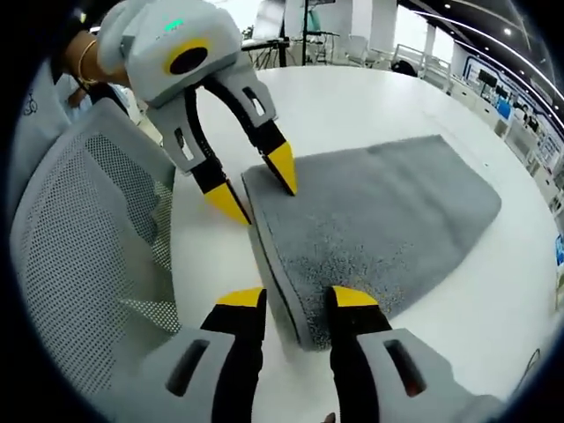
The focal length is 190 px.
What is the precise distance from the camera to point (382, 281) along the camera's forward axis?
4.86 inches

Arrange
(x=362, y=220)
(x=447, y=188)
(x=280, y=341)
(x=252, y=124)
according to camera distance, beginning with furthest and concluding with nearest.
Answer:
(x=447, y=188), (x=362, y=220), (x=252, y=124), (x=280, y=341)

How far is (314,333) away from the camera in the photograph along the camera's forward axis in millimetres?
100

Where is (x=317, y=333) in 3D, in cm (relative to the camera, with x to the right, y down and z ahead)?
(1.7, 8.3, 9.9)

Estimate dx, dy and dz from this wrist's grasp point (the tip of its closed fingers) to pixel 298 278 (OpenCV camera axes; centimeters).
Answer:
(-0.7, -0.3, -0.3)

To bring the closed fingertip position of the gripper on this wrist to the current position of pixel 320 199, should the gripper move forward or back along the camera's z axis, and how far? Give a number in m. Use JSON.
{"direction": "forward", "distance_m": 0.045}

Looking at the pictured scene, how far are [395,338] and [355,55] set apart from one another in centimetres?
365.4

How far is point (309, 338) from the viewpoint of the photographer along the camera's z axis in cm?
9.8

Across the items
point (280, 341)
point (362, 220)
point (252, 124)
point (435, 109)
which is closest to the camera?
point (280, 341)

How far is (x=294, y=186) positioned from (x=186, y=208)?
123 mm

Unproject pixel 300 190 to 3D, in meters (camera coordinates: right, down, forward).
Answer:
(0.009, -0.014, 0.179)

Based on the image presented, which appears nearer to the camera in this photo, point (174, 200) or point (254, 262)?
point (254, 262)

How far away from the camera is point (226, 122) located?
0.295m

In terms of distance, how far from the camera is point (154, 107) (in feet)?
0.303

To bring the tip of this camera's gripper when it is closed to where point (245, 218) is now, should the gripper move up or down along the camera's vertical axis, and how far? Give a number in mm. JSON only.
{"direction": "up", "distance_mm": 44}

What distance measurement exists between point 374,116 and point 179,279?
0.391 metres

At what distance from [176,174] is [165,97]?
0.502 ft

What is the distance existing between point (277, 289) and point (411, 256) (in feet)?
0.385

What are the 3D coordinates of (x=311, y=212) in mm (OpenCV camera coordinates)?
(17, 7, 163)

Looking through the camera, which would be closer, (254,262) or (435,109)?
(254,262)

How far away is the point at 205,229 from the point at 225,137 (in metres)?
0.160

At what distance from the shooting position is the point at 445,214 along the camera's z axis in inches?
6.25

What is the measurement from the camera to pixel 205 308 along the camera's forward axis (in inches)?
4.89

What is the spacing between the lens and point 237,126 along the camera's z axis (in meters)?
0.282

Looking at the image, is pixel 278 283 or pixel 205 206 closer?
pixel 278 283

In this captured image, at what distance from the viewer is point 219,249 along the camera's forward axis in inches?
6.17

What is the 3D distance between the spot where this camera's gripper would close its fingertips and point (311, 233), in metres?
0.039
